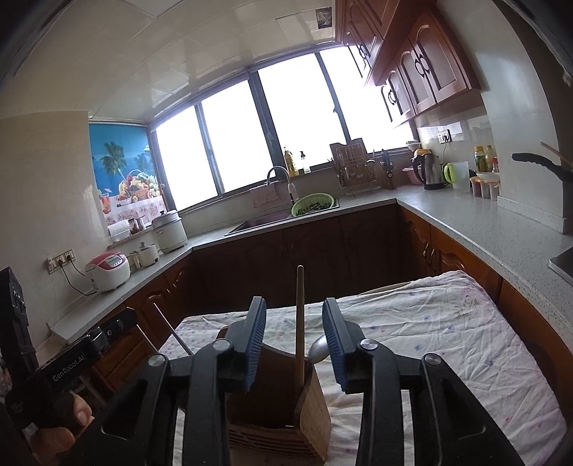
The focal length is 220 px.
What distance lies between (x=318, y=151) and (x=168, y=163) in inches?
66.40

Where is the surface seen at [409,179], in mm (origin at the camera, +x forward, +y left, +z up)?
(1481, -920, 519)

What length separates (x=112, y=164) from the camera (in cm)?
145.4

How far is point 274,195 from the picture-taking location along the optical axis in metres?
1.830

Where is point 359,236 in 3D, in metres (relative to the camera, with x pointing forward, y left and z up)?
(1.265, -0.405, 0.059)

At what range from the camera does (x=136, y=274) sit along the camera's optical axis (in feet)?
3.879

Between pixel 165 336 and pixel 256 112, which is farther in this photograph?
pixel 256 112

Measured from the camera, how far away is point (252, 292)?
154.8cm

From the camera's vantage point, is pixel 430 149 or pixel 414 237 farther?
pixel 430 149

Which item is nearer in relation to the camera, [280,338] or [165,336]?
[280,338]

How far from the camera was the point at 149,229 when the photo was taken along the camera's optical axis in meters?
1.707

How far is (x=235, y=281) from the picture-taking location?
1539 mm

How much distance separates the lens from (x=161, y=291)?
1.155 metres

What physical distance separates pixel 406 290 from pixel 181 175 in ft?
8.008

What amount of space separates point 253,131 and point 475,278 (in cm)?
207.5

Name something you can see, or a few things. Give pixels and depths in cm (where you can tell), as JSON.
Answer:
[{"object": "metal spoon bowl", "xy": [318, 349], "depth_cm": 17.3}, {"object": "wooden handle", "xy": [301, 322]}, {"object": "chopsticks", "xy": [170, 327]}]

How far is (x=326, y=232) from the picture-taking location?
1301 mm

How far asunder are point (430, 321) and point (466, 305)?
0.090m
